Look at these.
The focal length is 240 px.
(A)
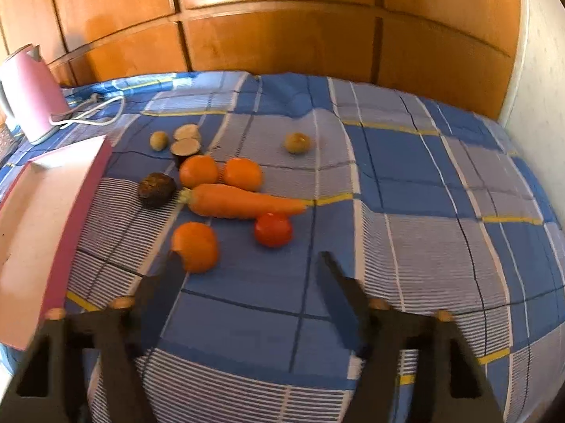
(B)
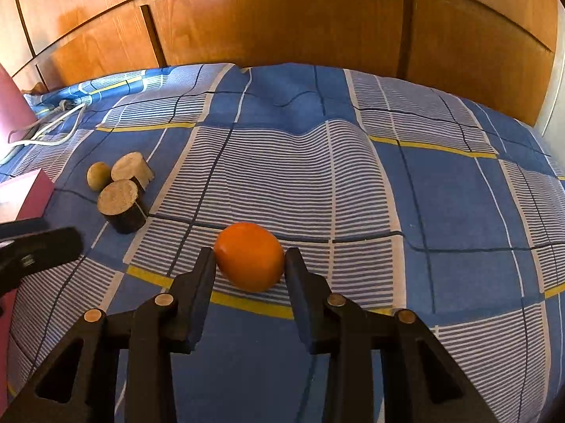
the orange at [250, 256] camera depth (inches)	4.5
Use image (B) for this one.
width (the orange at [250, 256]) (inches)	1.5
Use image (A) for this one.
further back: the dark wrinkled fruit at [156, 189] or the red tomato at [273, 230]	dark wrinkled fruit
